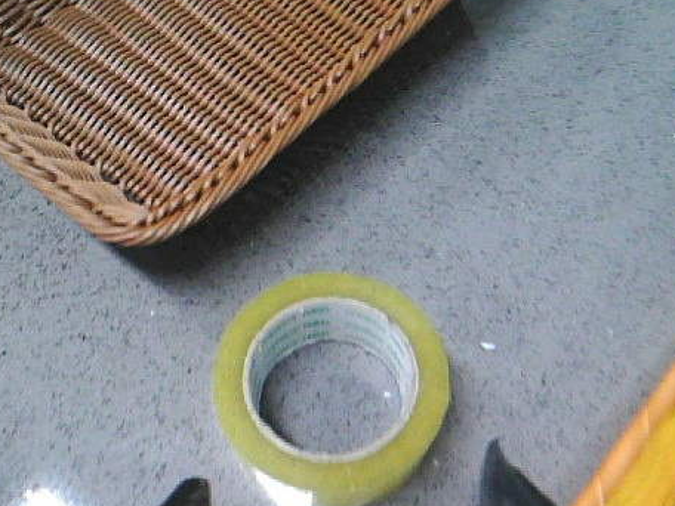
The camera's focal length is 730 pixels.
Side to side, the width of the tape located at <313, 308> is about 4 inches.
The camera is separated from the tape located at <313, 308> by 14 inches.
